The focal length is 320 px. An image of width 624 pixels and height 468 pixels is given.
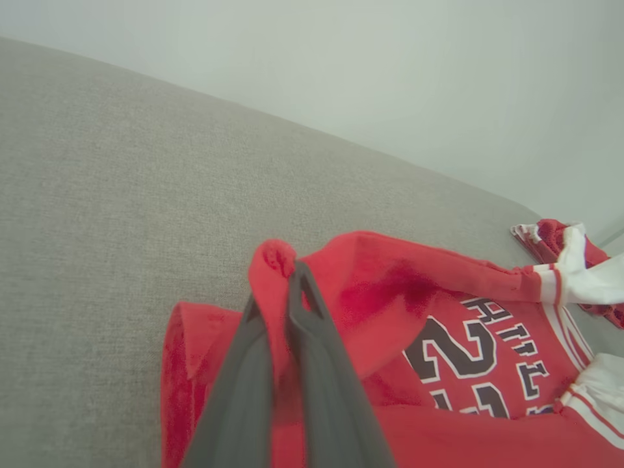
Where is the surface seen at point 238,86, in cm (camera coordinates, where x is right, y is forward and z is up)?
(-12.8, 55.5, 25.7)

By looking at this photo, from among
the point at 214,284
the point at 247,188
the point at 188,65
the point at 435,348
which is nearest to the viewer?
the point at 214,284

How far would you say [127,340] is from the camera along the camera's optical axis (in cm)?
13.8

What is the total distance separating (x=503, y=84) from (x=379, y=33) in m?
0.297

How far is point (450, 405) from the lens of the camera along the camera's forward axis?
0.653 feet

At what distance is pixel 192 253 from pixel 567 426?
0.945ft

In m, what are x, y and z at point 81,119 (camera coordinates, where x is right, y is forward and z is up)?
(-0.176, 0.232, 0.088)

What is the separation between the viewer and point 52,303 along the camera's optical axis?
0.134 metres

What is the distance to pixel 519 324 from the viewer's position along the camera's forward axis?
0.895 feet

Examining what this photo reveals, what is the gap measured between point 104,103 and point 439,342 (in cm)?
32.5

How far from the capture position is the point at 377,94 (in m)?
0.622

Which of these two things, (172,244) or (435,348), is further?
(435,348)

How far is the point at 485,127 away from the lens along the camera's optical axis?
2.371 ft

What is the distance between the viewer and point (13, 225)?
150 mm

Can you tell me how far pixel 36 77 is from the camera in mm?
248

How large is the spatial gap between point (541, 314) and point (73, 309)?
1.213 ft

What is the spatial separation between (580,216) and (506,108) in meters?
0.549

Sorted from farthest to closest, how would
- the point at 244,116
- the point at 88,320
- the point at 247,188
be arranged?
the point at 244,116, the point at 247,188, the point at 88,320

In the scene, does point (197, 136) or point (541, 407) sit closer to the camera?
point (541, 407)

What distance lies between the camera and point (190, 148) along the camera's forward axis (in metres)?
0.264

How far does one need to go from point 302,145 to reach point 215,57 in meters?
0.282

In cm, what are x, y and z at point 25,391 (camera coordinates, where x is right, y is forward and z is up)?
(-11.1, 10.9, -6.1)

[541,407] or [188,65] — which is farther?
[188,65]
